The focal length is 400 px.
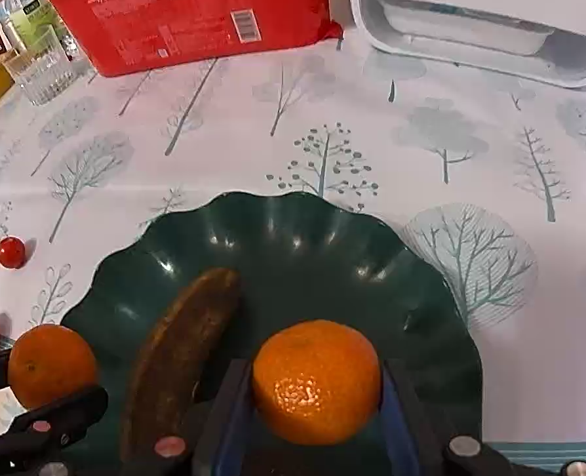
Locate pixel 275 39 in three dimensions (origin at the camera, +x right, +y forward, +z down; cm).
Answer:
(-2.0, 37.3, -20.3)

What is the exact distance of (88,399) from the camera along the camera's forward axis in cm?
14.3

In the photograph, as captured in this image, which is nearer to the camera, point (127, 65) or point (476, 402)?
point (476, 402)

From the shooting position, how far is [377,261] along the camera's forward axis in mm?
213

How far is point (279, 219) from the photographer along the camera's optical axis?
23.6 cm

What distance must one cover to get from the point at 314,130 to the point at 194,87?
0.149m

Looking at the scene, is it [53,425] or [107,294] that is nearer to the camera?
[53,425]

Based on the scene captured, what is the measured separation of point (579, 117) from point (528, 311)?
0.685ft

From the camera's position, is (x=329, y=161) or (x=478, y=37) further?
(x=478, y=37)

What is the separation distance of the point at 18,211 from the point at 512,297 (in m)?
0.423

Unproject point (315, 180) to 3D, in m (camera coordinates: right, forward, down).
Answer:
(0.016, 0.277, -0.040)

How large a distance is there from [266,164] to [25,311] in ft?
0.732

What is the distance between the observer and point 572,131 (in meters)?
0.270

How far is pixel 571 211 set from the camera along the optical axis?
9.06 inches

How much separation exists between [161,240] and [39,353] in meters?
0.112

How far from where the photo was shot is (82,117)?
39.1cm

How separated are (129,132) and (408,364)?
0.318m

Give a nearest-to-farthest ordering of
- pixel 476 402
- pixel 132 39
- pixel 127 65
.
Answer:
1. pixel 476 402
2. pixel 132 39
3. pixel 127 65

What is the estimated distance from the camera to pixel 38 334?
0.497 ft

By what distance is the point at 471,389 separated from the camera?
16.2cm

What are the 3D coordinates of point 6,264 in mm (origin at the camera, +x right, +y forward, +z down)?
(-244, 277, 18)

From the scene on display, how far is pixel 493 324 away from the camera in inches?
7.89

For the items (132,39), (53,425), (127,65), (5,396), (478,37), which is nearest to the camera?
(53,425)
